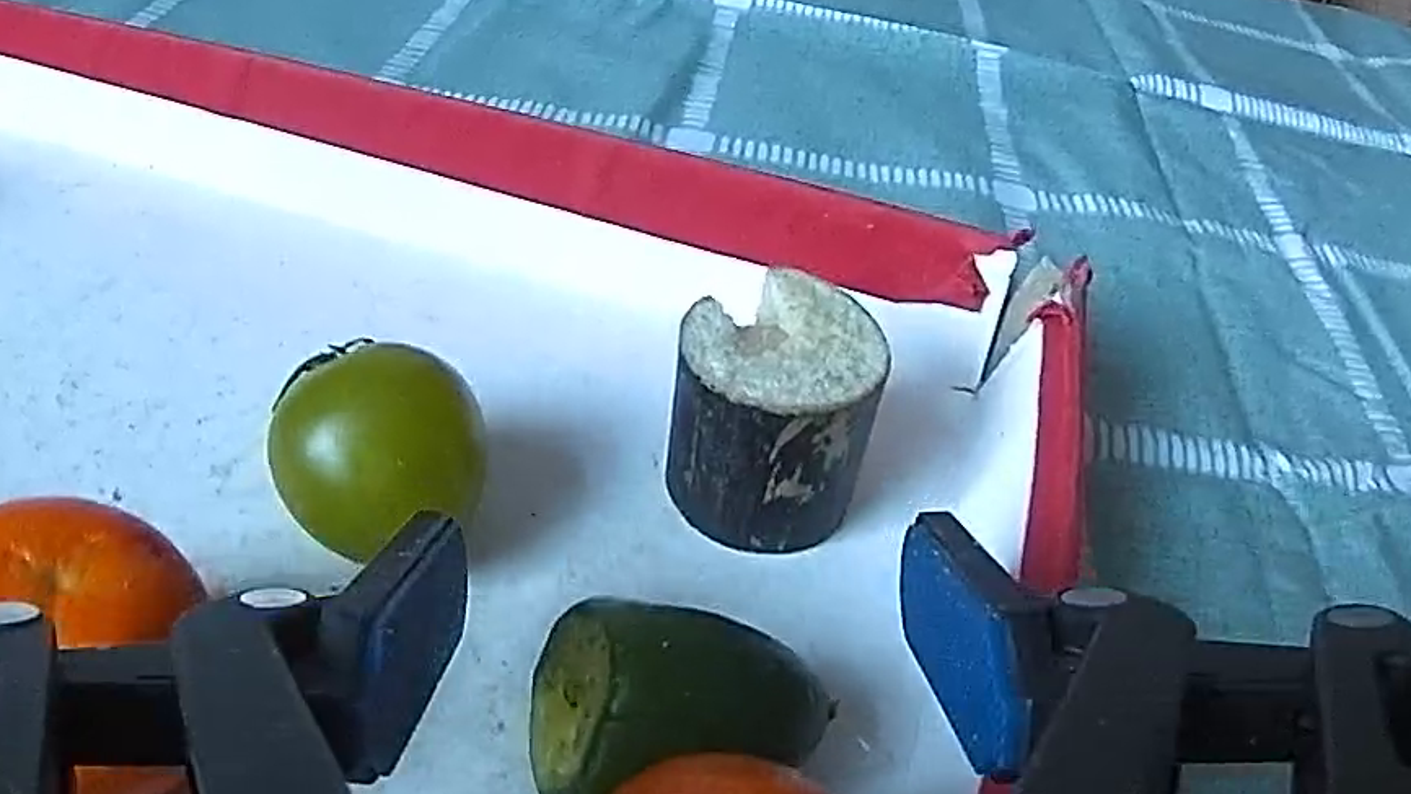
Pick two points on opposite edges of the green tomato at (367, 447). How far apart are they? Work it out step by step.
True size ≈ 3.5 cm
Endpoints: (274, 486), (476, 402)
Size in pixels = √((476 − 274)² + (486 − 402)²) = 219 px
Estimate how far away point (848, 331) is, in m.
0.200
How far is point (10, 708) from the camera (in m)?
0.071
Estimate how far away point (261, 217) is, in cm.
26.3
